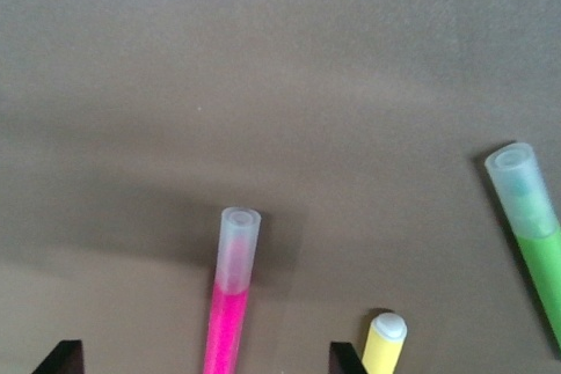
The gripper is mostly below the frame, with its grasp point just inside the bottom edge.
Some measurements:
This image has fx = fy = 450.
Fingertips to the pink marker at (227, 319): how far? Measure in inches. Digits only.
1.6
